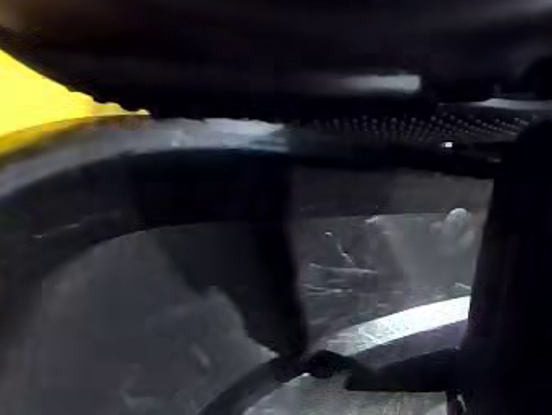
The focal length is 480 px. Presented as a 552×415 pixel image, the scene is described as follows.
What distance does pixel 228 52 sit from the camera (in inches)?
2.39

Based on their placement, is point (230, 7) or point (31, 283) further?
point (31, 283)

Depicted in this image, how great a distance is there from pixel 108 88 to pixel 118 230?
0.041 m

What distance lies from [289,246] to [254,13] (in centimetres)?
6.3

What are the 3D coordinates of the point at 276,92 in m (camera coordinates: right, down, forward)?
(0.000, -0.015, 0.066)

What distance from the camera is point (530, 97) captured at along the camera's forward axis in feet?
0.202

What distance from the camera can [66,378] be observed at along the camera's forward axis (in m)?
0.113

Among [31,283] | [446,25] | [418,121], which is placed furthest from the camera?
[31,283]

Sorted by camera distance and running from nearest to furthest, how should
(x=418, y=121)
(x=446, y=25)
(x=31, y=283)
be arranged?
(x=446, y=25) < (x=418, y=121) < (x=31, y=283)

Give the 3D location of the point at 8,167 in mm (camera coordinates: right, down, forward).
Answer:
(-44, -6, 92)

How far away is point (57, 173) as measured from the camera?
9.3cm

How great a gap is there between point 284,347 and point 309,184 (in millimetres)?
45

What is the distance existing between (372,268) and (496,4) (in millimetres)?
73

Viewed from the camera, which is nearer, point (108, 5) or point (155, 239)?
point (108, 5)

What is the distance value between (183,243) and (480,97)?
6.9cm

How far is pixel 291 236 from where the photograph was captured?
109 mm

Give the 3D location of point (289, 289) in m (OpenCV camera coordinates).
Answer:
(0.003, 0.020, 0.115)

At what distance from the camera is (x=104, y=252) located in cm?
10.6

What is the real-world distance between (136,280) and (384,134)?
0.061 m

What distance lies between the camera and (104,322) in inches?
4.37

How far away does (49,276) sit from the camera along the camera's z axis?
10.5 cm

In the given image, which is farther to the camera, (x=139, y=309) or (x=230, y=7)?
(x=139, y=309)

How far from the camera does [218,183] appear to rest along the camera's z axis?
99 mm
